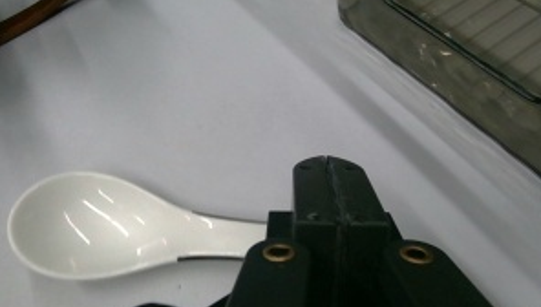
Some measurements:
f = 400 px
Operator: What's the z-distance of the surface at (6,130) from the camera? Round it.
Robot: 8 in.
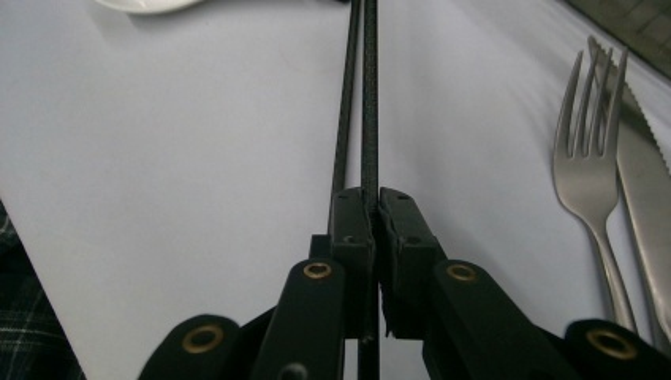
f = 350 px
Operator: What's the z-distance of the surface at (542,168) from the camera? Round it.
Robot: 5 in.
